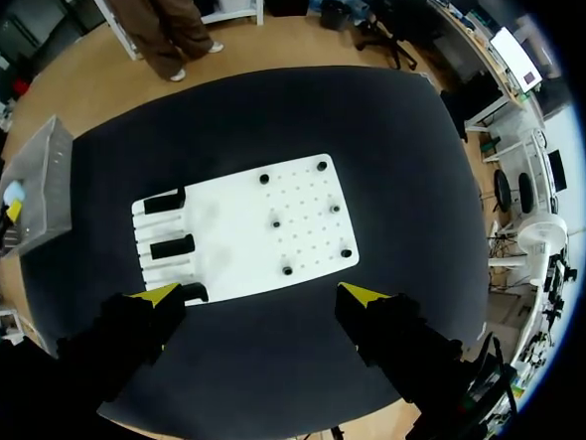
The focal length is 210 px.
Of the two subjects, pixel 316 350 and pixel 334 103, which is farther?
pixel 334 103

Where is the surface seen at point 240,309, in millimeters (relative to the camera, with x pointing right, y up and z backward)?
(-66, -119, -254)

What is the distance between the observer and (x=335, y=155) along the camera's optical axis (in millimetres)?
295

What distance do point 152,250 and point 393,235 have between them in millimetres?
336

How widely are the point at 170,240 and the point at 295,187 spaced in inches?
6.96

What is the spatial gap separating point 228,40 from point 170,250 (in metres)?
1.750

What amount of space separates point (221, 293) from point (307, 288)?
111 millimetres

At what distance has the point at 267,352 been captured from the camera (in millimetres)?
252

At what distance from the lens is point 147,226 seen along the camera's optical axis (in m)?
0.241

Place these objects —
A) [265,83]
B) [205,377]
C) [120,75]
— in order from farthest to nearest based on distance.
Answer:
1. [120,75]
2. [265,83]
3. [205,377]

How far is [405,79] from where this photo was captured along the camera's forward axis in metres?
0.348

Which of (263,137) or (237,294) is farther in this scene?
(263,137)

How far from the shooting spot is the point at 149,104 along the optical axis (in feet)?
0.875

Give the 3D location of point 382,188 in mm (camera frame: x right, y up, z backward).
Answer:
(139, 47, -301)

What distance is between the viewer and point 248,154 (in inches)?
10.95

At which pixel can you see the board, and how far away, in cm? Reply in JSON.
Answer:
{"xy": [243, 230], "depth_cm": 26.0}

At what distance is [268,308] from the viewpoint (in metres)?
0.259

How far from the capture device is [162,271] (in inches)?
9.38
